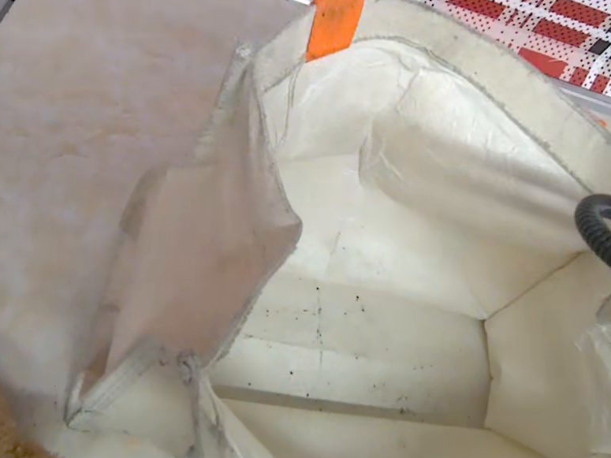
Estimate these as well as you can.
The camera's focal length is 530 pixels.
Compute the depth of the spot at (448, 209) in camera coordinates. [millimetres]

375mm

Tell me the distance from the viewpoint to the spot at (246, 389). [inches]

15.8in

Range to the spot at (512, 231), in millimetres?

368mm

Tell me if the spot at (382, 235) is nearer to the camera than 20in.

yes

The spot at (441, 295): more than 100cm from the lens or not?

no

